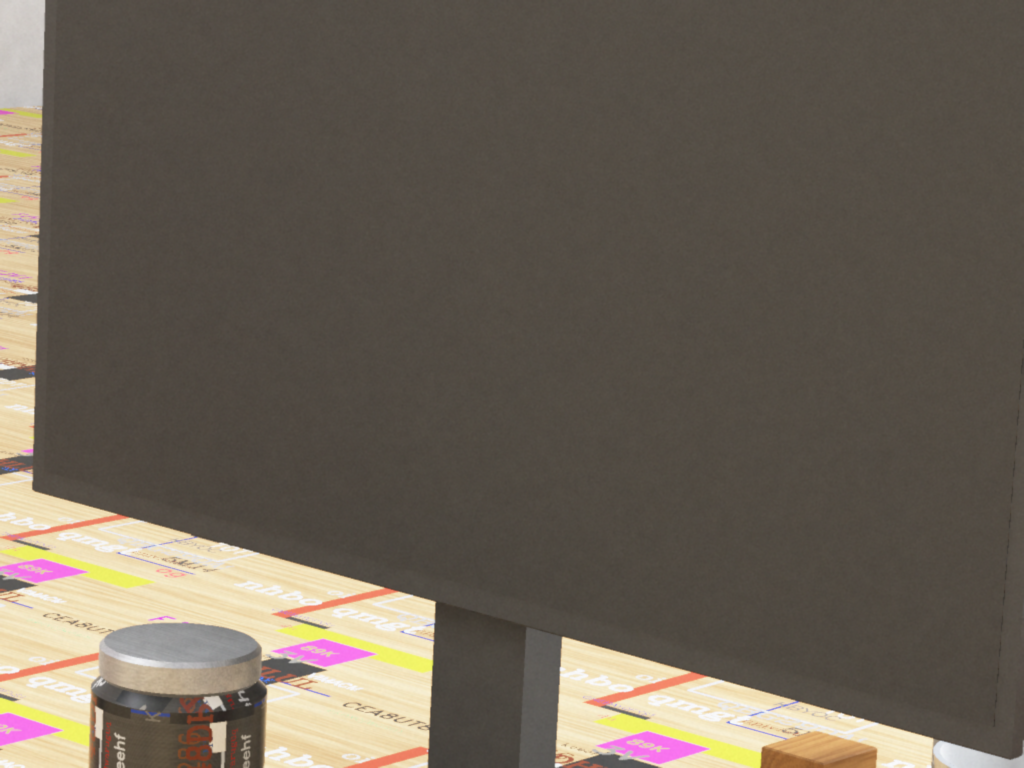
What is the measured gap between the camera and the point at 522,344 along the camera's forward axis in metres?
1.631

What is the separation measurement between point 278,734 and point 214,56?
395 millimetres

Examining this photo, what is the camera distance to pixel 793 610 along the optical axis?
1.547m

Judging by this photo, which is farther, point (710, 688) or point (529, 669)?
point (710, 688)

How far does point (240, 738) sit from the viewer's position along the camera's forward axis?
1.560 meters

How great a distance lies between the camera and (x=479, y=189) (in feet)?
5.373

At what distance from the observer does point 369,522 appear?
1705 mm

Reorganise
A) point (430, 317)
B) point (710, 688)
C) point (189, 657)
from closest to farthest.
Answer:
point (189, 657) → point (430, 317) → point (710, 688)

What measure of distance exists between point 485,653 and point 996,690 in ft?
0.926

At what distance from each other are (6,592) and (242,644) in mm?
657

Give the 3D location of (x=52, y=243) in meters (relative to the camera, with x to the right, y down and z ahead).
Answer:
(-0.224, -0.068, 1.829)

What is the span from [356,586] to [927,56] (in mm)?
870

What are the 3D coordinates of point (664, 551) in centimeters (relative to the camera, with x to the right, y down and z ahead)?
(6.5, 7.1, 159.0)

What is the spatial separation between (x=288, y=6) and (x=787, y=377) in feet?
1.048

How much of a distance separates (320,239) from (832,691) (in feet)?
1.099

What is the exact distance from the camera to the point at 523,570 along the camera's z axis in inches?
64.77

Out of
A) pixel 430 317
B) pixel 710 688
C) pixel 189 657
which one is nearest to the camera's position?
pixel 189 657

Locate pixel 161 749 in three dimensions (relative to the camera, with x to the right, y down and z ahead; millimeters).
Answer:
(-144, 151, 1548)

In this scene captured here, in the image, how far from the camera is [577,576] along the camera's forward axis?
162.5cm

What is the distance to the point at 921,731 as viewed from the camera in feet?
4.957

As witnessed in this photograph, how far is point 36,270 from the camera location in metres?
3.322

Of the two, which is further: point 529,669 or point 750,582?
point 529,669
